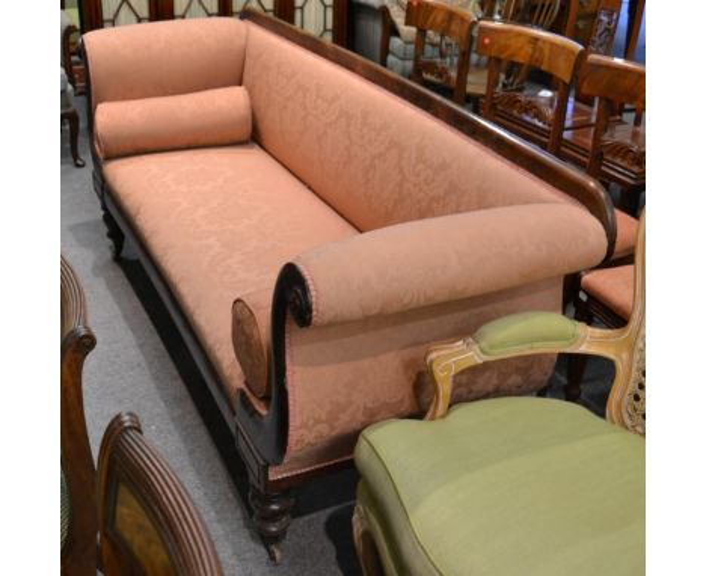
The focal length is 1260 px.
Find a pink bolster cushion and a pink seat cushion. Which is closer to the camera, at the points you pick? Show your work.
Pink bolster cushion: at (172, 122), depth ≈ 431.3 cm
Pink seat cushion: at (219, 231), depth ≈ 374.3 cm
Depths: 374.3 < 431.3
Answer: pink seat cushion
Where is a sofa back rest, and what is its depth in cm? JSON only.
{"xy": [370, 142], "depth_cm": 365.1}
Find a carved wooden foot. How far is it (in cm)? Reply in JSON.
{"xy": [272, 519], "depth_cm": 310.8}
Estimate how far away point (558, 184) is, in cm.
310.7
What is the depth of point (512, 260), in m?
2.851
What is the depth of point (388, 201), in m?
3.562
